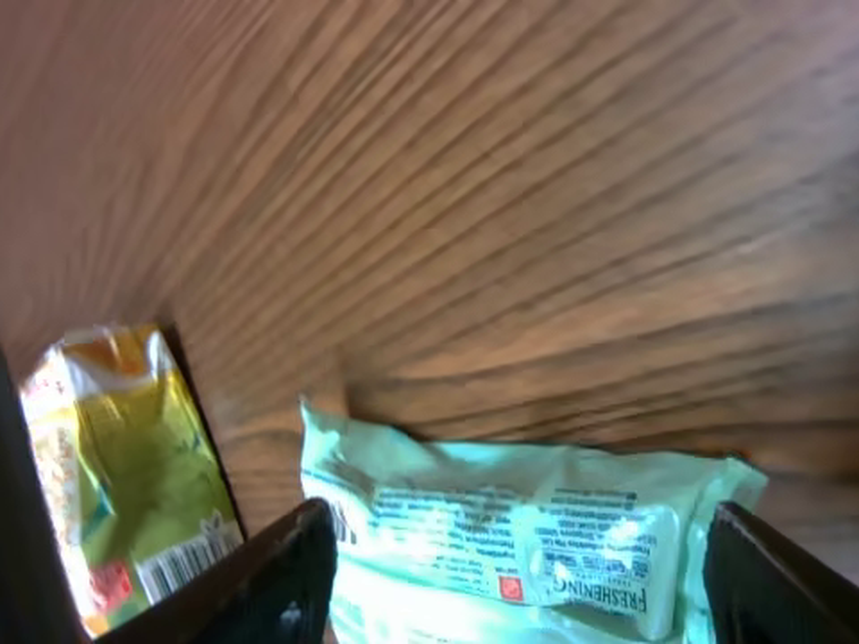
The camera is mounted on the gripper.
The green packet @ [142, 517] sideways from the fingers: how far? 139 mm left.
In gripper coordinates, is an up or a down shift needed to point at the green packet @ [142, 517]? Down.
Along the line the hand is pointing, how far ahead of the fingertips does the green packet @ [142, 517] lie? ~90 mm.
